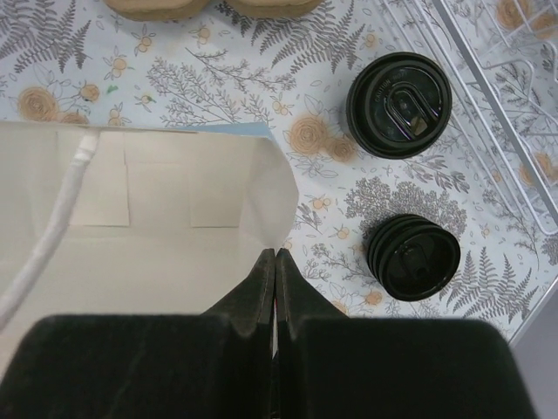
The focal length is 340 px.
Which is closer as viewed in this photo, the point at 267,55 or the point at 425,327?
the point at 425,327

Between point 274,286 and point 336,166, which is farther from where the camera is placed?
point 336,166

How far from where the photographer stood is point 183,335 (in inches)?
1.30

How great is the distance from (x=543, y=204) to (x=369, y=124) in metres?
0.30

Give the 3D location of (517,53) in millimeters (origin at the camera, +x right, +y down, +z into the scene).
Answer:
(270, -181, 384)

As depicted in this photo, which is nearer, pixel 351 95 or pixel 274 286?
pixel 274 286

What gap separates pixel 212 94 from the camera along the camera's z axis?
0.37 m

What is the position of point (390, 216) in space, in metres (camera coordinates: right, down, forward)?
(0.132, 0.003, 0.408)

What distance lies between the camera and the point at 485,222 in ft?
1.37

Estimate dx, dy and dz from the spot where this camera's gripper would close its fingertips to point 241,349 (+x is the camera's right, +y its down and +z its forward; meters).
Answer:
(-0.004, -0.002, -0.105)

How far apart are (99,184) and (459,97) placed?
388 mm

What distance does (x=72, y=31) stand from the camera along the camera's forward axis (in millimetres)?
349

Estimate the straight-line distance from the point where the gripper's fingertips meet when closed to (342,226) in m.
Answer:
0.27

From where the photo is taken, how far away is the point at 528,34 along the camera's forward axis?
1.250 ft

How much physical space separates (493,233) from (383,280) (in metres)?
0.18

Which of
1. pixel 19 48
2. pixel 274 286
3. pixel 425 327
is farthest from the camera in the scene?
pixel 19 48

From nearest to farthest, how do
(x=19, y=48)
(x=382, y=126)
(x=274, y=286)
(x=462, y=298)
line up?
(x=274, y=286) → (x=382, y=126) → (x=19, y=48) → (x=462, y=298)

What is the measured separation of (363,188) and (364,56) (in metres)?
0.14

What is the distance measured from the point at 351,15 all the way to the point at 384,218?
0.750ft

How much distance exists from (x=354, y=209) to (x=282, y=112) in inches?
5.45

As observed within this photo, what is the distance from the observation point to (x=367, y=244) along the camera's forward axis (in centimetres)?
39.1

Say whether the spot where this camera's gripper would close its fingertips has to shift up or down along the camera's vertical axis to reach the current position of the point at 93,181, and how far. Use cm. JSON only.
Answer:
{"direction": "up", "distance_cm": 4.6}

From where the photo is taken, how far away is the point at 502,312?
1.451 ft

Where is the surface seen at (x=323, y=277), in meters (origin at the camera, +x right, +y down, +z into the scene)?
(0.053, 0.077, 0.417)

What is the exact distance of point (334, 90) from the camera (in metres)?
0.38

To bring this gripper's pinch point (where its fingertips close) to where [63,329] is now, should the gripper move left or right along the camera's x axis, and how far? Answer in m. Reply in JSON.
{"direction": "left", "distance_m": 0.020}

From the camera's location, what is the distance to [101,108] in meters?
0.36
